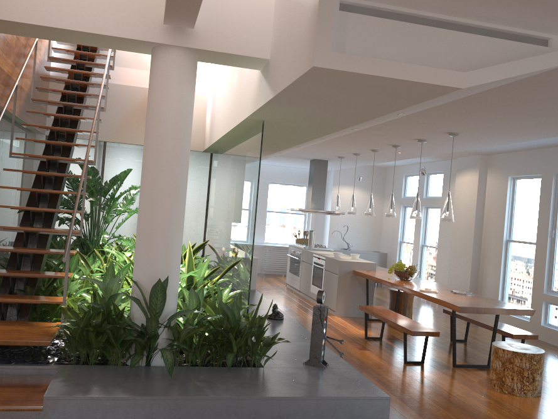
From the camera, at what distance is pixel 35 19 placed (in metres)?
3.60

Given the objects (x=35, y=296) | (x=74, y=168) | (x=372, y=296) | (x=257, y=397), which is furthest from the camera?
(x=372, y=296)

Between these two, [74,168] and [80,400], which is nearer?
[80,400]

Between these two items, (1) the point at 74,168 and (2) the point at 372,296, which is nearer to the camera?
(1) the point at 74,168

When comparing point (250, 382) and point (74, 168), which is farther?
point (74, 168)

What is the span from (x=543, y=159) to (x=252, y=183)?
16.6ft

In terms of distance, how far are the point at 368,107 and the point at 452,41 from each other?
0.79 metres

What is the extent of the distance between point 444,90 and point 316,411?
6.83 feet

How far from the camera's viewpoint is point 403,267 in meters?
7.44

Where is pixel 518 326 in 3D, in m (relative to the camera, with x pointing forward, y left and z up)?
(8.26, -3.54, -1.74)

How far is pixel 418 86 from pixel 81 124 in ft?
19.1

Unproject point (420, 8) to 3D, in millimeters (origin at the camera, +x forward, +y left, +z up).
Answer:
(3144, -797, 1134)

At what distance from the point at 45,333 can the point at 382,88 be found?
2.75 meters

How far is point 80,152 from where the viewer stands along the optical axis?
782 centimetres

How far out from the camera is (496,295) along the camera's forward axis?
882 cm

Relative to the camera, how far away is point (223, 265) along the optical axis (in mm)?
6258

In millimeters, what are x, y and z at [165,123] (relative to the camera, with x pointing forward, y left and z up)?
(3831, 783, 593)

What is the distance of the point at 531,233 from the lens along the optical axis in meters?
8.30

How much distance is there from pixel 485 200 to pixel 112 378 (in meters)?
7.44

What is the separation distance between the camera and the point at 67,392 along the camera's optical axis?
125 inches

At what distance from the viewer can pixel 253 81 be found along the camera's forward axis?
14.9 feet

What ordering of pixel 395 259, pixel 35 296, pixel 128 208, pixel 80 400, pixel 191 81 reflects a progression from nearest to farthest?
pixel 80 400
pixel 191 81
pixel 35 296
pixel 128 208
pixel 395 259

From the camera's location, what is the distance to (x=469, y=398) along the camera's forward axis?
4.89m
